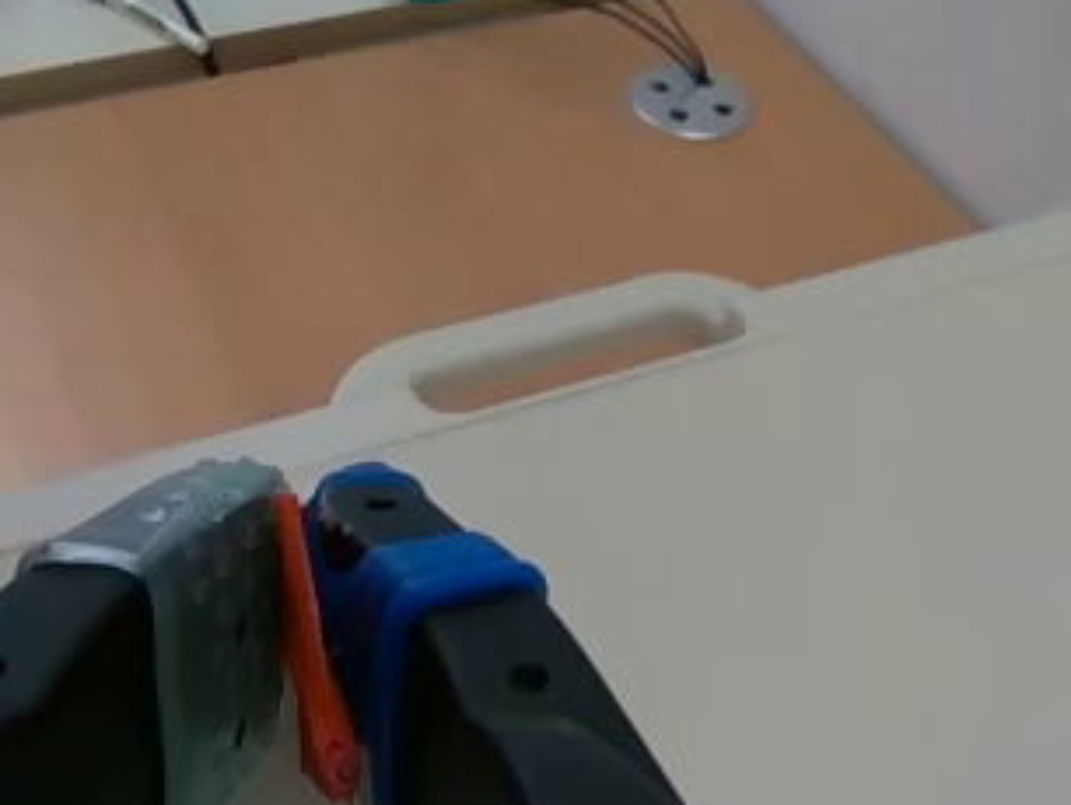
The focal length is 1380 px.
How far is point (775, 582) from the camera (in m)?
0.352
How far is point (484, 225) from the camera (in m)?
0.783
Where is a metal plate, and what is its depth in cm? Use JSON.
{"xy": [694, 110], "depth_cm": 85.3}
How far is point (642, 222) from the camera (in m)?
0.792
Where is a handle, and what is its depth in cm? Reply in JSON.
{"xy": [701, 309], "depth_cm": 42.0}
